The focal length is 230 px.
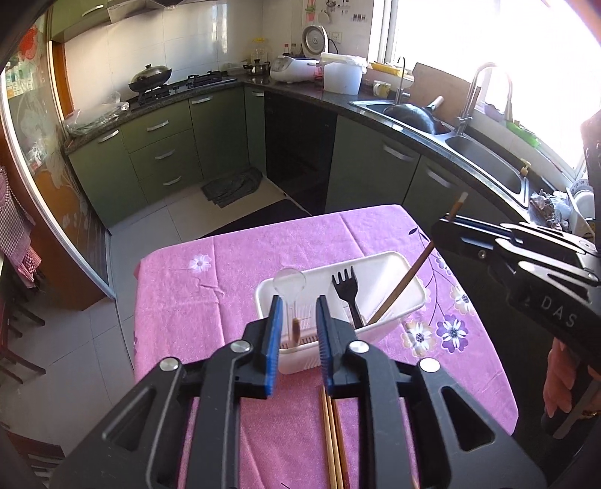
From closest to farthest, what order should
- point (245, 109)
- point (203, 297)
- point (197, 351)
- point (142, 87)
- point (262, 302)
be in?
point (262, 302), point (197, 351), point (203, 297), point (142, 87), point (245, 109)

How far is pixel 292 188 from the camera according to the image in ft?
4.754

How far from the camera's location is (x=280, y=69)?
1.048 metres

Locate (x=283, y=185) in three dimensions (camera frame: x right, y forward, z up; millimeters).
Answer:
(-96, 1519, 414)

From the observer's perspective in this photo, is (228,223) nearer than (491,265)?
No

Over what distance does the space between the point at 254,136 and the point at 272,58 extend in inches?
30.93

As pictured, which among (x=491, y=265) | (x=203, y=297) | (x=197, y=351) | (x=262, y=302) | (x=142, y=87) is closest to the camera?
(x=491, y=265)

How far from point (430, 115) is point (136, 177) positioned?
1.756 metres

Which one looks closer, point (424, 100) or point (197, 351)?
point (197, 351)

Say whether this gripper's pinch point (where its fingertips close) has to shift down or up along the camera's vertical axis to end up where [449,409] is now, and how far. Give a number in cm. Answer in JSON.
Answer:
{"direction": "down", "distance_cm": 1.9}

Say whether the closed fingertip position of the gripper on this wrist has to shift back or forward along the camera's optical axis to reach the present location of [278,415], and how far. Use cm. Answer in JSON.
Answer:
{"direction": "forward", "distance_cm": 10.7}

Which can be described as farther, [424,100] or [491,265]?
[424,100]

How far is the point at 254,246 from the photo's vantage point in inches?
16.41

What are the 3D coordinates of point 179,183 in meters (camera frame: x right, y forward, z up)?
(-0.883, 1.515, 0.468)

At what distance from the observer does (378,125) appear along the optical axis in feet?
2.344

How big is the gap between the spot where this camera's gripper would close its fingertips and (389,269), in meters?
0.130

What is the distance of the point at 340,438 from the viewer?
21.4cm

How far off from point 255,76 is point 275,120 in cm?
54.8

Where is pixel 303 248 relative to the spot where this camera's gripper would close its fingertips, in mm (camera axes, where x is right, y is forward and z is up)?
(10, 287, 32)

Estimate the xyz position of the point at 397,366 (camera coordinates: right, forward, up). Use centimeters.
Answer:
(3.7, 7.2, -4.5)

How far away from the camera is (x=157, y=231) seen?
54.75 inches

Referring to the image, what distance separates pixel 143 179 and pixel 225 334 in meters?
1.495

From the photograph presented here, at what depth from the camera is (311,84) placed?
109.7 cm

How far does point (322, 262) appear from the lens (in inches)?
15.66

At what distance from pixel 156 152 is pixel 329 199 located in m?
1.163

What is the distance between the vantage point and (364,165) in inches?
34.58

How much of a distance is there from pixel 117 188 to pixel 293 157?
1210 millimetres
